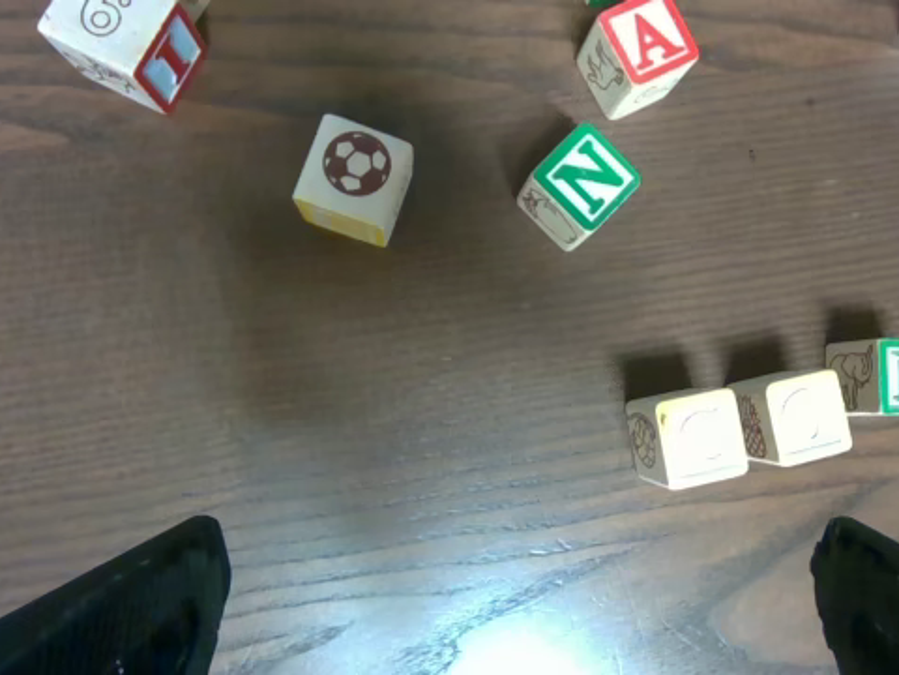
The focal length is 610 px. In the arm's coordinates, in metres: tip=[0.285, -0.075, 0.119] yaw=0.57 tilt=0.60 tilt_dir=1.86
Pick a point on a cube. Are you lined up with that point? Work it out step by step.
Cube: pixel (583, 180)
Where the gripper would land, going straight down: (445, 472)
Error right in the image ≈ 0.042 m
Error up in the image ≈ 0.100 m
Image right, in the arm's axes = (cos(yaw), sin(yaw)) = (cos(0.57), sin(0.57)) = (0.842, 0.540)
Image up, in the arm's axes = (-sin(yaw), cos(yaw)) = (-0.540, 0.842)
Move = error right × image right + error up × image up = 0.042 × (0.842, 0.540) + 0.100 × (-0.540, 0.842) = (-0.019, 0.107) m
Goal = tip + move = (0.285, -0.075) + (-0.019, 0.107) = (0.266, 0.032) m
Length of the move = √((-0.019)² + 0.107²) = 0.109 m
Lined up (within 0.02 m)? 0.109 ≥ 0.02, so no
